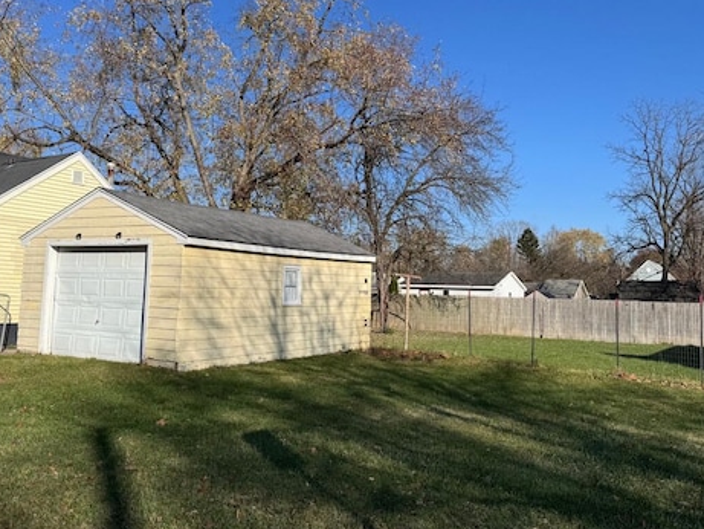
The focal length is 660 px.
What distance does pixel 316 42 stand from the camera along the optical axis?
22611mm

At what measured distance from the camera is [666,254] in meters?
37.0

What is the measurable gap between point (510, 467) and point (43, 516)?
3.94 m

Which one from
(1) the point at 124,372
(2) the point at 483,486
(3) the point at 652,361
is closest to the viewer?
(2) the point at 483,486

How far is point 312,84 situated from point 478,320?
13.1m

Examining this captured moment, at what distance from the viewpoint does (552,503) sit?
16.9 feet

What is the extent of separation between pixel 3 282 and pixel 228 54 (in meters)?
11.1

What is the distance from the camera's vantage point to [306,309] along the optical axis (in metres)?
14.9

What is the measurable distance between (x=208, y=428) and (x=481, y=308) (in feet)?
77.0

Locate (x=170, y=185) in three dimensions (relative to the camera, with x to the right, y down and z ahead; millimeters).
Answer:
(-6872, -2978, 24397)

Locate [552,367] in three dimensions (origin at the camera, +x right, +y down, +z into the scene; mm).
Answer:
(4159, 2134, 13949)

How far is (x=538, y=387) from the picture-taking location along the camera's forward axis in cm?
1146

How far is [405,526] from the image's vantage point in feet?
14.9

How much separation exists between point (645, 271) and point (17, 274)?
6221cm

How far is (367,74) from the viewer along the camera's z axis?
2205 centimetres

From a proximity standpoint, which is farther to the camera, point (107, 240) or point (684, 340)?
point (684, 340)

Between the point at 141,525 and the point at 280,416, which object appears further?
the point at 280,416

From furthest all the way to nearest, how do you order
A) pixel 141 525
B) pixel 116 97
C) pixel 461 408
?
pixel 116 97 > pixel 461 408 > pixel 141 525

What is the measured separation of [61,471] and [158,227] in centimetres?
675

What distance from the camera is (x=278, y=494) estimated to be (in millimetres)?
5119

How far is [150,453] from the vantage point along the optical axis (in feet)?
20.2

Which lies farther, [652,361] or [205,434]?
[652,361]

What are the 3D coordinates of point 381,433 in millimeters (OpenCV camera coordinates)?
(315, 1861, 7372)
